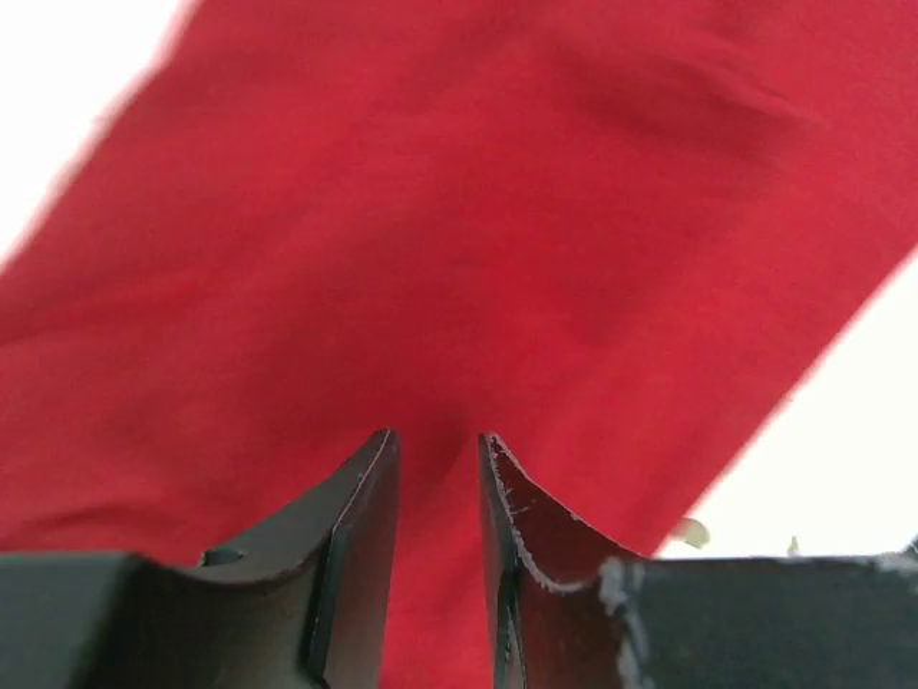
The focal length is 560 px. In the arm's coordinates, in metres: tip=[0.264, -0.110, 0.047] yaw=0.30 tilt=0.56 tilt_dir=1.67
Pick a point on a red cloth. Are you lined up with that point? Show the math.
Red cloth: pixel (575, 228)
Where the gripper would land: (428, 394)
Error right in the picture ≈ 0.047 m
Error up in the picture ≈ 0.053 m
Picture right, in the arm's axes = (cos(yaw), sin(yaw)) = (cos(0.30), sin(0.30)) = (0.955, 0.296)
Picture up, in the arm's axes = (-sin(yaw), cos(yaw)) = (-0.296, 0.955)
Move = error right × picture right + error up × picture up = 0.047 × (0.955, 0.296) + 0.053 × (-0.296, 0.955) = (0.029, 0.065) m
Goal = tip + move = (0.264, -0.110) + (0.029, 0.065) = (0.293, -0.045) m
Length of the move = √(0.029² + 0.065²) = 0.071 m
Lined up (within 0.02 m)? 0.071 ≥ 0.02, so no
